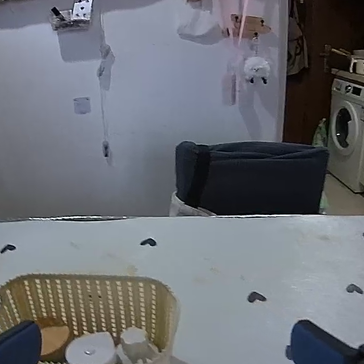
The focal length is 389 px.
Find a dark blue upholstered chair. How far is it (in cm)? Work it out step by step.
Pixel: (253, 177)
Endpoints: (175, 178), (325, 178)
Size in the image = 325 − 175 = 150 px
Real size ≈ 36.5 cm
Distance = focal length × real size / size in the image = 389 × 36.5 / 150 = 94.7 cm
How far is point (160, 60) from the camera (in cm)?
116.1
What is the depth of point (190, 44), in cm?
113.3
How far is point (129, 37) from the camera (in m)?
1.12
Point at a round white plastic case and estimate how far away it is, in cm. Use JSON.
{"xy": [91, 351], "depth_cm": 37.9}
